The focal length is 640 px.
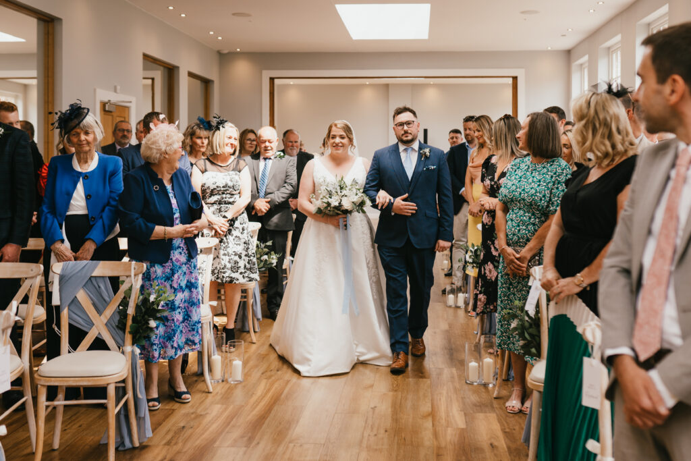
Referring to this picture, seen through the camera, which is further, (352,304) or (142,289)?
(352,304)

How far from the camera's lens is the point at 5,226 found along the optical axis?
12.8ft

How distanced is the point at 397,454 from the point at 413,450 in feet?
0.32

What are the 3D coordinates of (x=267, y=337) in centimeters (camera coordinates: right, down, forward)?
(-69, 94, 569)

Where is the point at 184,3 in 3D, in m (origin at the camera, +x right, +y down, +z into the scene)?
(-2.43, -3.43, 9.72)

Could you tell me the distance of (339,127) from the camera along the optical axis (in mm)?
4801

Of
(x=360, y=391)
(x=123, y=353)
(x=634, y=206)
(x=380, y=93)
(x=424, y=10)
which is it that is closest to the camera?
(x=634, y=206)

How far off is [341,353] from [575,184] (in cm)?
235

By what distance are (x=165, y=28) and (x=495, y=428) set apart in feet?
31.9

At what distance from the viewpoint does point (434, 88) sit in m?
19.1

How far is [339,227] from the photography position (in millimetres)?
4734

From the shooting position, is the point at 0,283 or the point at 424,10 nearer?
the point at 0,283

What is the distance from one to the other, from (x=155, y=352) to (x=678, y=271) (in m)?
3.06

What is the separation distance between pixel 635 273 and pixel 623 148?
1.29 meters

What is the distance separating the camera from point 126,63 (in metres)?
9.61

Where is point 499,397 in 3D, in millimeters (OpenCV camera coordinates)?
(978, 1062, 4086)

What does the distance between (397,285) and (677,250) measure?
3.37 meters

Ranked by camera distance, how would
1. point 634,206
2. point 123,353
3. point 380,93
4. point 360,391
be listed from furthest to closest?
point 380,93 → point 360,391 → point 123,353 → point 634,206

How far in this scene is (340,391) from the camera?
167 inches

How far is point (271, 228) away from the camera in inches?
253

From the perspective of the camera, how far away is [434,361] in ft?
16.2

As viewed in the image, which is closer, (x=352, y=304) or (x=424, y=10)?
(x=352, y=304)

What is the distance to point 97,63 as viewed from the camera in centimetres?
873
